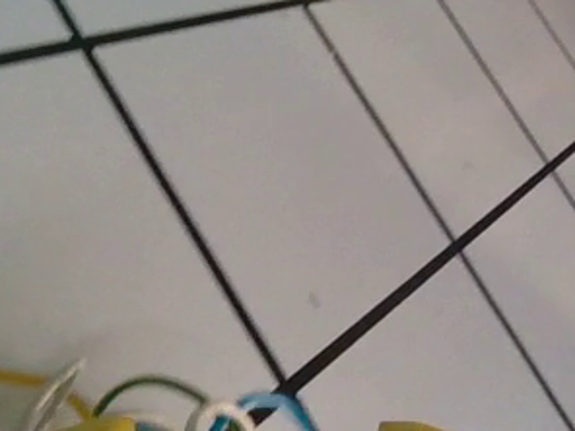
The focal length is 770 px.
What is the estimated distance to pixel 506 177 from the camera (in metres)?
0.308

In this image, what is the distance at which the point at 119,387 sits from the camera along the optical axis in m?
0.157

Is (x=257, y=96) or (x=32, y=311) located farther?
(x=257, y=96)

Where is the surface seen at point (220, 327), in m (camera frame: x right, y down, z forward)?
(-0.016, 0.026, 0.182)

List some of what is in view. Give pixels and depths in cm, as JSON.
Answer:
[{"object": "bench", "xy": [267, 98], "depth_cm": 23.0}]

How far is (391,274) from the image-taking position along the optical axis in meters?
0.233

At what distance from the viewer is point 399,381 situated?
8.48 inches

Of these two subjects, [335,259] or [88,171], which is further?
[335,259]

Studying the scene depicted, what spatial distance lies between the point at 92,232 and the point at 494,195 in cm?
17.6

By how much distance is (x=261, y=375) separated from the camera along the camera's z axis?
18.4cm

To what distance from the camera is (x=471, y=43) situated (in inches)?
13.54

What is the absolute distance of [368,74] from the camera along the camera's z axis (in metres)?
0.275

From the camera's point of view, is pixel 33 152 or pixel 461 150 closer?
pixel 33 152

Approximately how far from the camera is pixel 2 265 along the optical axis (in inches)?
5.97

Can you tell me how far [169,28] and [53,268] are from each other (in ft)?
0.286

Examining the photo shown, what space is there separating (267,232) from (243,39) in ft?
0.217

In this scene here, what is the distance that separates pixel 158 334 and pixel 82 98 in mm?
60

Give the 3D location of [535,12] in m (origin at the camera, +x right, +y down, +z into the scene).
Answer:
(0.133, -0.110, 0.416)
